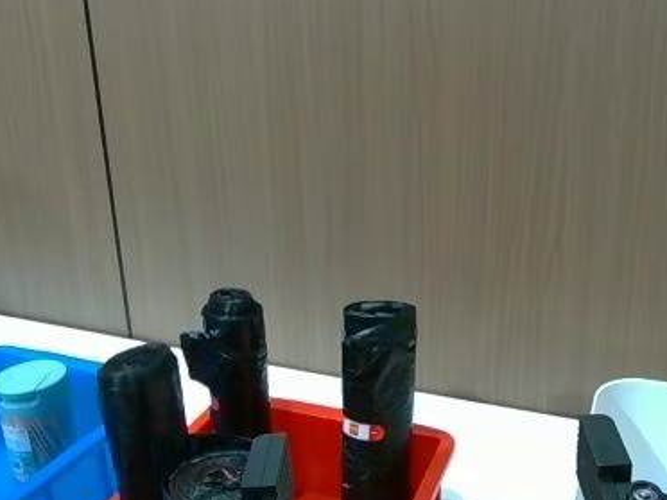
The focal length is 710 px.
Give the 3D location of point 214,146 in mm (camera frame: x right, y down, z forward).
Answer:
(-108, -96, 664)

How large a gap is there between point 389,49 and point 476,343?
264 millimetres

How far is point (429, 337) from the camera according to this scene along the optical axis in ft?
2.09

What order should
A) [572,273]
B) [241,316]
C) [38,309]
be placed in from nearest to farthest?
1. [241,316]
2. [572,273]
3. [38,309]

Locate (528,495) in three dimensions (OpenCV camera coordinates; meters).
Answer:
(0.144, 0.182, 0.514)

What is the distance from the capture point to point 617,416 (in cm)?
42.8

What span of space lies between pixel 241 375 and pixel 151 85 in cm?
32.8

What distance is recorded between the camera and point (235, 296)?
18.48 inches

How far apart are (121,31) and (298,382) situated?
0.36 meters

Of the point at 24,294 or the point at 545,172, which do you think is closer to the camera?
the point at 545,172

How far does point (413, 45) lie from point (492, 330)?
25.1 centimetres

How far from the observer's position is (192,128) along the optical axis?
0.67m

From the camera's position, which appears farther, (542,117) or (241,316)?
(542,117)

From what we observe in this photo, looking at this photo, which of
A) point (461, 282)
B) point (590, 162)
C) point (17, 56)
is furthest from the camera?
point (17, 56)

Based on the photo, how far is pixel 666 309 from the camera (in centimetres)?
53.7

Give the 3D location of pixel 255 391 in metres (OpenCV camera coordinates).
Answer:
(-0.050, 0.093, 0.475)

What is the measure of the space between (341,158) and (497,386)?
245mm

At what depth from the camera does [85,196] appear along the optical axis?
745mm

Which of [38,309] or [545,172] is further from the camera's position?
[38,309]

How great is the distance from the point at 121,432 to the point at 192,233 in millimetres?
344

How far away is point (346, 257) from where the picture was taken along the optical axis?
2.114 feet

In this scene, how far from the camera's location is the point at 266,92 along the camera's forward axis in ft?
2.04

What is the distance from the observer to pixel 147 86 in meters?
0.67
